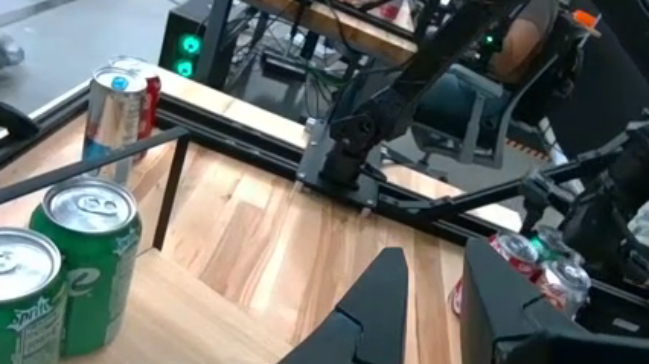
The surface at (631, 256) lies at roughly 56.3 cm from the camera.
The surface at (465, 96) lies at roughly 202.8 cm from the camera.
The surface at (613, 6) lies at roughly 49.8 cm from the camera.
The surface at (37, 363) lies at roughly 29.3 cm from the camera.
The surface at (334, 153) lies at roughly 73.7 cm from the camera.
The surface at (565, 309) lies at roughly 55.7 cm from the camera.
